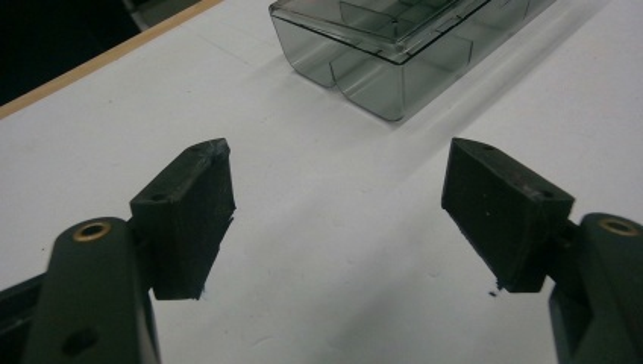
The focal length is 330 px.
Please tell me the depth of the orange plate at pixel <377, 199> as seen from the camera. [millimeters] I don't see any orange plate in this image.
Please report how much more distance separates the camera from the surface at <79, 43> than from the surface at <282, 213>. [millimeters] 1170 mm, approximately.
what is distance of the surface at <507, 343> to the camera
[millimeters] Estimated at 117 mm.
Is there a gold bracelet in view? No.
